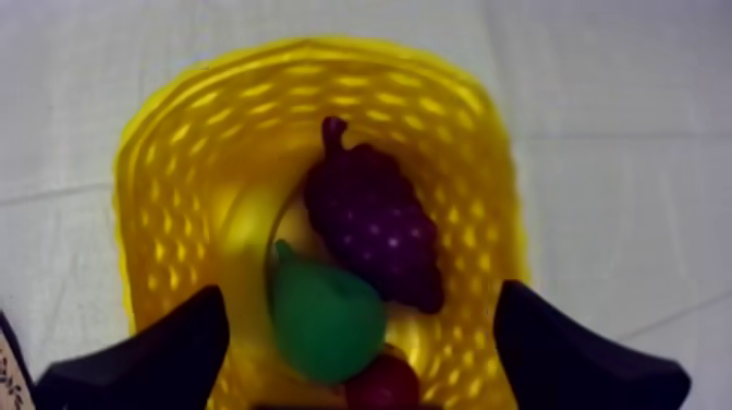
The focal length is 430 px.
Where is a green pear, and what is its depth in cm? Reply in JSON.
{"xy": [326, 320], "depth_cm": 20.4}
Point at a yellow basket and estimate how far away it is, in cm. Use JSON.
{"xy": [165, 196], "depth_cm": 19.4}
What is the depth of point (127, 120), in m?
0.263
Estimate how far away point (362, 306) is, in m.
0.213
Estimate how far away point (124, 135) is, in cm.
15.9
